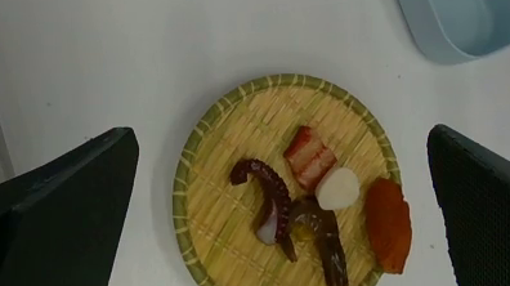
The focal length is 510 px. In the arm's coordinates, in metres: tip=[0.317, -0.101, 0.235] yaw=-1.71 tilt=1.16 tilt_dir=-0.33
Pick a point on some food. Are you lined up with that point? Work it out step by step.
Food: at (323, 200)
Spot straight below the gripper: (160, 175)
Offset right in the picture ~ 0.112 m
Offset up in the picture ~ -0.017 m
Picture right, in the arm's axes = (cos(yaw), sin(yaw)) = (cos(-1.71), sin(-1.71)) = (-0.139, -0.990)
Picture up, in the arm's axes = (-sin(yaw), cos(yaw)) = (0.990, -0.139)
Move = offset right * picture right + offset up * picture up = 0.112 * (-0.139, -0.990) + (-0.017) * (0.990, -0.139) = (-0.032, -0.109) m
Goal = tip + move = (0.317, -0.101) + (-0.032, -0.109) = (0.285, -0.210) m
Distance to move = sqrt((-0.032)**2 + (-0.109)**2) = 0.114 m
Lined up (within 0.02 m)? 0.114 >= 0.02, so no
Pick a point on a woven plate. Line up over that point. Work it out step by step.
Woven plate: at (193, 177)
Spot straight below the gripper: (160, 175)
Offset right in the picture ~ 0.020 m
Offset up in the picture ~ -0.001 m
Picture right, in the arm's axes = (cos(yaw), sin(yaw)) = (cos(-1.71), sin(-1.71)) = (-0.139, -0.990)
Picture up, in the arm's axes = (-sin(yaw), cos(yaw)) = (0.990, -0.139)
Move = offset right * picture right + offset up * picture up = 0.020 * (-0.139, -0.990) + (-0.001) * (0.990, -0.139) = (-0.004, -0.020) m
Goal = tip + move = (0.317, -0.101) + (-0.004, -0.020) = (0.313, -0.121) m
Distance to move = sqrt((-0.004)**2 + (-0.020)**2) = 0.02040 m
Lined up already (within 0.02 m)? 0.02040 >= 0.02, so no
